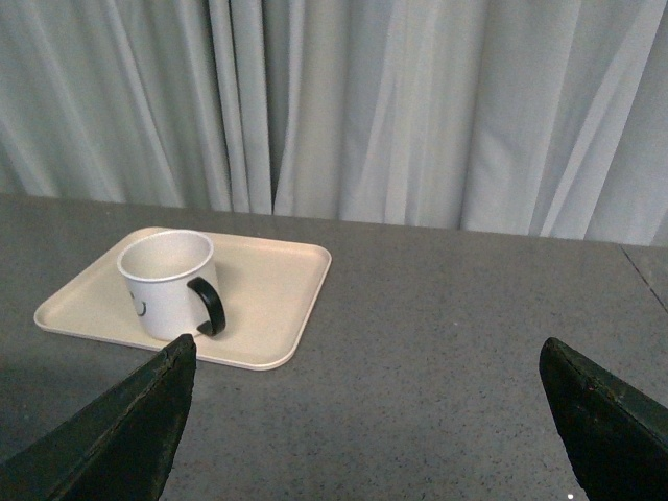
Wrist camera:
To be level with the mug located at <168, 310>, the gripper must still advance 25.6 centimetres.
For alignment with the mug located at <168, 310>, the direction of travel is left.
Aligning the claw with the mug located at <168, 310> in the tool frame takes 17.5 centimetres left and 18.7 centimetres down.
